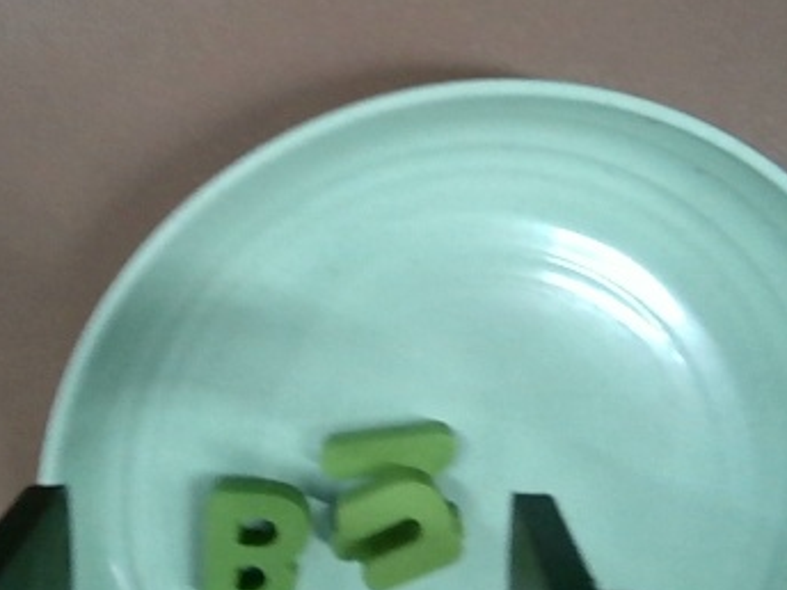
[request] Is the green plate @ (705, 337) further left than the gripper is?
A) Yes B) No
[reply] B
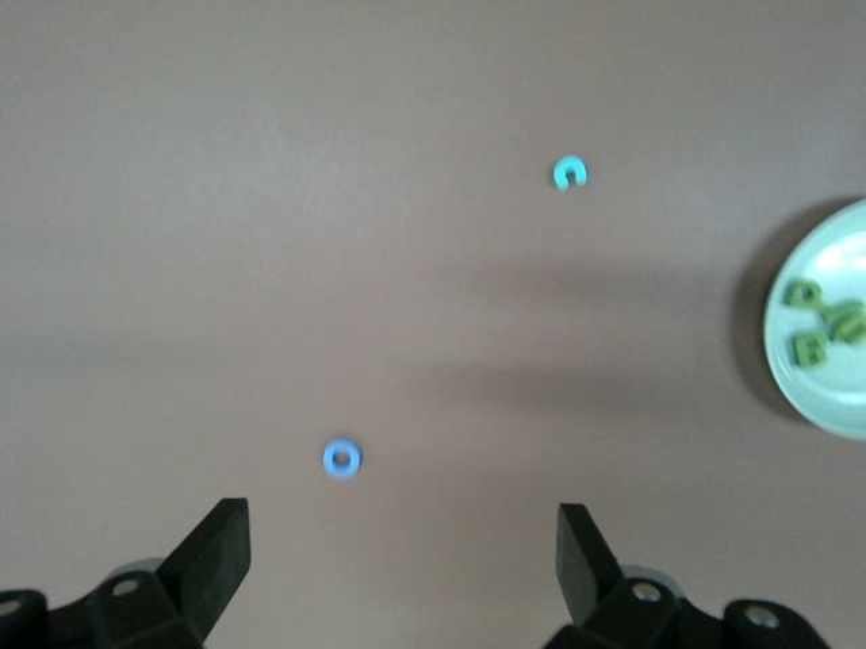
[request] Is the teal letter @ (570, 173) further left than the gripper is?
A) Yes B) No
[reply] B
